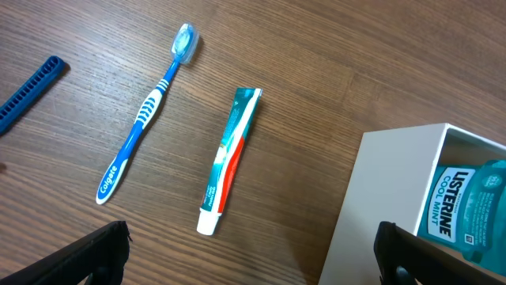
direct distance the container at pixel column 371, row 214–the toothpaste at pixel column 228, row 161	13.6 cm
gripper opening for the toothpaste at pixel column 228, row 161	2.2 cm
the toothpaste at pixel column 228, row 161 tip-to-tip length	14.3 cm
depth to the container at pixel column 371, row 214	22.4 cm
